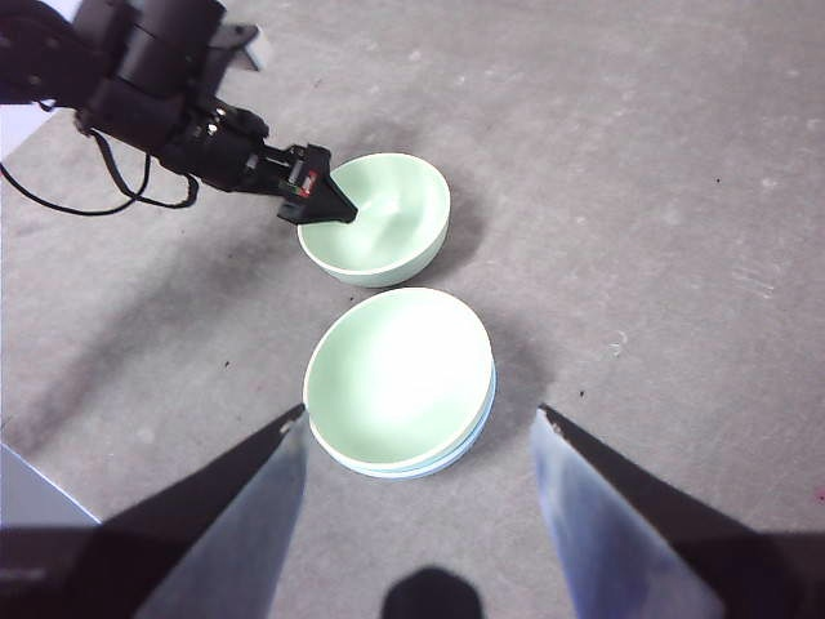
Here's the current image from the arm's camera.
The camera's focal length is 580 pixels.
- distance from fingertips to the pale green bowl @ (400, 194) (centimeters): 42.4
